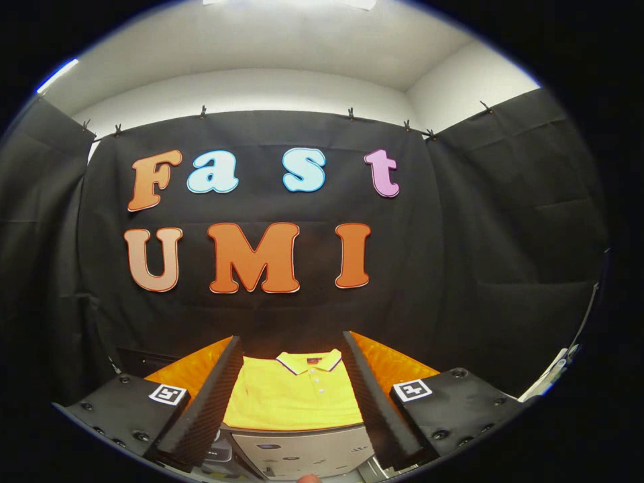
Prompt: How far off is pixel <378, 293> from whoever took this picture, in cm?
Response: 101.5

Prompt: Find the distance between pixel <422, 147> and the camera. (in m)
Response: 1.199

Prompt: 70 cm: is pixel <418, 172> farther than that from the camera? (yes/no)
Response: Yes

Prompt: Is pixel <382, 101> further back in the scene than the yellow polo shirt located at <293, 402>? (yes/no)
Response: Yes

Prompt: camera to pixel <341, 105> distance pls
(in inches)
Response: 45.6

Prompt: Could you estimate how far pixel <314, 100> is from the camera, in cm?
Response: 111.4

